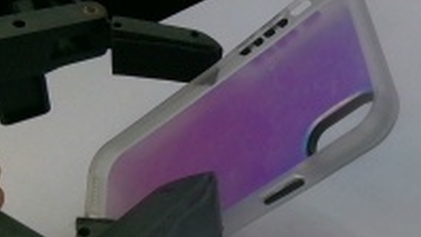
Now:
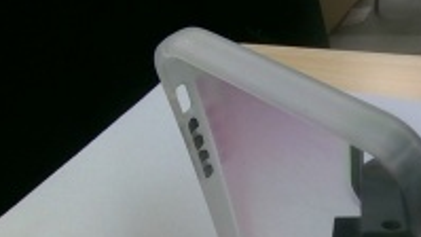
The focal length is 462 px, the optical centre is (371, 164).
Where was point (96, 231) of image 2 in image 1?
hidden
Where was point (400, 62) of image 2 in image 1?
out of view
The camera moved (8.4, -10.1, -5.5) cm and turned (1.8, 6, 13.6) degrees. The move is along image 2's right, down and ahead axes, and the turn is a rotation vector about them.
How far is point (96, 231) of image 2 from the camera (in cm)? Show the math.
In image 1: hidden, so can't triangulate
Depth by eye ~ 42.7 cm
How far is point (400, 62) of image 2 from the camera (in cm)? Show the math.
In image 1: out of view, so can't triangulate
Depth by eye ~ 53.5 cm
